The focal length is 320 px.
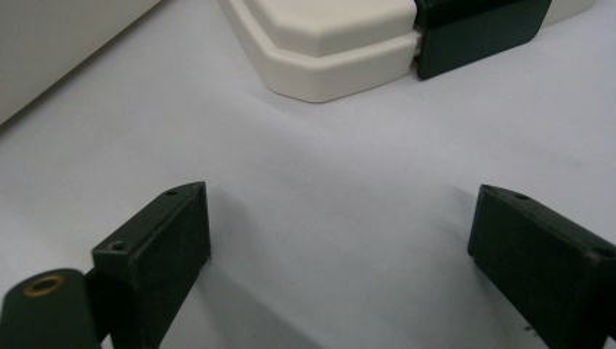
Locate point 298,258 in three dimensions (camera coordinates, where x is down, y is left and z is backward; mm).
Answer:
(26, 3, -100)

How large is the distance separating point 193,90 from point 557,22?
16.8 cm

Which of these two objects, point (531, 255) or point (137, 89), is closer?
point (531, 255)

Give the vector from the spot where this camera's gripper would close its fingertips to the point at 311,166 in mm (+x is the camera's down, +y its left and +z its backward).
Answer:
(-11, 7, -2)

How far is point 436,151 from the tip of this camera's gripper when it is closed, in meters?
0.043

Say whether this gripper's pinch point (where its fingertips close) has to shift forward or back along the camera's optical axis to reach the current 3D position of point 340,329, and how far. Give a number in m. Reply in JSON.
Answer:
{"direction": "back", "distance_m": 0.022}

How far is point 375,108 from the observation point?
125 mm

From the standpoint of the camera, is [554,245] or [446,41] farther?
[446,41]

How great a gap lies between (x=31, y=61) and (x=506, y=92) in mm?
183

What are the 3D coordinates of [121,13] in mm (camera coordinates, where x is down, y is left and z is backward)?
(-70, 80, -135)

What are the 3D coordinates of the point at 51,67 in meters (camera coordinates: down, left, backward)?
(-0.042, 0.099, -0.121)

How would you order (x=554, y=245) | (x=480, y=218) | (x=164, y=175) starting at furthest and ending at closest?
(x=164, y=175)
(x=480, y=218)
(x=554, y=245)

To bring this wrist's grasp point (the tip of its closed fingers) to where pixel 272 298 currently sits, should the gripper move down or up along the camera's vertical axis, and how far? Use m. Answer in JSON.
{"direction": "down", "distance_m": 0.029}

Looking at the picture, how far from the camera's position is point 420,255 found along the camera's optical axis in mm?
99

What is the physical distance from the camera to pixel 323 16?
0.353ft

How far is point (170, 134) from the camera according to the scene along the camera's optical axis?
12.1 centimetres

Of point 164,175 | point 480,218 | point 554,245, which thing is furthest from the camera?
point 164,175

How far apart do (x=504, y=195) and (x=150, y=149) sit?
11.6cm

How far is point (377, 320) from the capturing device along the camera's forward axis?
9.1 centimetres

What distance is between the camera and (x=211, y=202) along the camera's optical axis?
0.357ft

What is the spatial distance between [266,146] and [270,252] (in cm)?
4.0

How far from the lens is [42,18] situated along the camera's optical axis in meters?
0.112

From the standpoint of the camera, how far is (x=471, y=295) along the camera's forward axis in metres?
0.094

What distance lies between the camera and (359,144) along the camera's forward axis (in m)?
0.118

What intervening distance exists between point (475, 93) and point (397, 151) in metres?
0.045

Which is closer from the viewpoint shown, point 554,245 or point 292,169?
point 554,245

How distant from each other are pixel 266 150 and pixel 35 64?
0.301 feet
